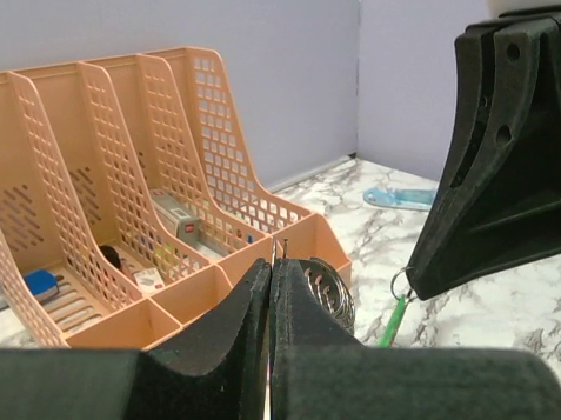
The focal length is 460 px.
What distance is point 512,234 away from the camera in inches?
8.16

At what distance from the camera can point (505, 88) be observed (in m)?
0.18

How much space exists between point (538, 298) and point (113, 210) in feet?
1.89

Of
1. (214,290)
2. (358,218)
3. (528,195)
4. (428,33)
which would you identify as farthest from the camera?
(428,33)

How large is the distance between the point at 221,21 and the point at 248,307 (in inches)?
27.51

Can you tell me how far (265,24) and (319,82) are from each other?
182mm

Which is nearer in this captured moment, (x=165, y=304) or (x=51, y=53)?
(x=165, y=304)

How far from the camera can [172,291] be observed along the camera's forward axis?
18.30 inches

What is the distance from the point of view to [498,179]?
0.644 feet

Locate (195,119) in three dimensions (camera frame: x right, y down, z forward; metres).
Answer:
(-0.129, -0.139, 0.712)

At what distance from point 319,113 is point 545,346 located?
60.8 cm

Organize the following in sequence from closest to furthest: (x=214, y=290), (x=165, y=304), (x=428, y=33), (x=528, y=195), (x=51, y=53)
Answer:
(x=528, y=195) → (x=165, y=304) → (x=214, y=290) → (x=51, y=53) → (x=428, y=33)

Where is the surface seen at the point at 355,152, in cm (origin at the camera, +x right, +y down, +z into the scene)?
(17.5, -13.4, 106.7)

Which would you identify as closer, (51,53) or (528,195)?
(528,195)

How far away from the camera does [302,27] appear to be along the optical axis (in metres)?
0.84

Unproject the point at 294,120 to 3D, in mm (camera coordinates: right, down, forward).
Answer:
(28, -174, 898)

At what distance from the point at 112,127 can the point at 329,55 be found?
501 mm

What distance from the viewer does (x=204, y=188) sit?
62.3 centimetres

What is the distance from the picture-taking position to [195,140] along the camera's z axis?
724 millimetres

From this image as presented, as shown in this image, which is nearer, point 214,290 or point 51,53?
point 214,290

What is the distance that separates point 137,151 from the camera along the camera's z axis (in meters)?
0.67

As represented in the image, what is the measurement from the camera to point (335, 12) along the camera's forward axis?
88.7 cm

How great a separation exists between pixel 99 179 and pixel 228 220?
195mm
